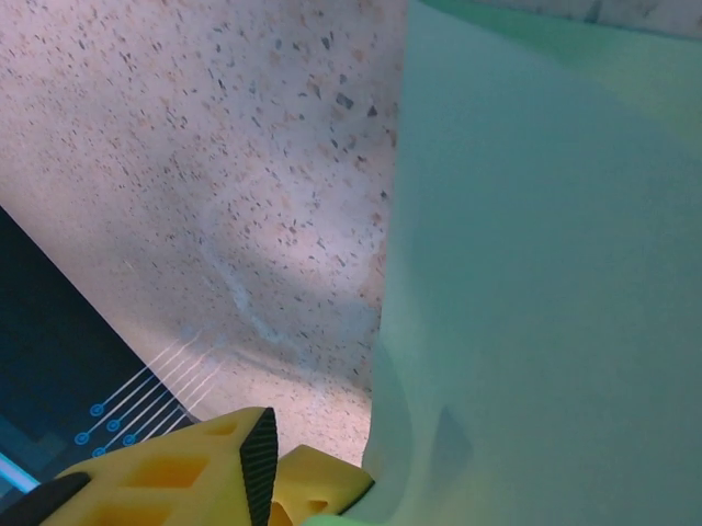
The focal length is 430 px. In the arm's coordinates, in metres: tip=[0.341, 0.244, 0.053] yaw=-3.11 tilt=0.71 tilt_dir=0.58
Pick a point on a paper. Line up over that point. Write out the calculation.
Paper: pixel (548, 308)
Where the gripper would land: (437, 320)
Gap right in the picture ≈ 0.023 m
Gap up in the picture ≈ 0.021 m
Picture right, in the arm's axes = (cos(yaw), sin(yaw)) = (cos(-3.11), sin(-3.11)) = (-1.000, -0.032)
Picture up, in the arm's axes = (-sin(yaw), cos(yaw)) = (0.032, -1.000)
Move = gap right × picture right + gap up × picture up = 0.023 × (-1.000, -0.032) + 0.021 × (0.032, -1.000) = (-0.022, -0.022) m
Target = tip + move = (0.341, 0.244) + (-0.022, -0.022) = (0.319, 0.222) m
Length of the move = √((-0.022)² + (-0.022)²) = 0.031 m
Already lined up (within 0.02 m)? 0.031 ≥ 0.02, so no
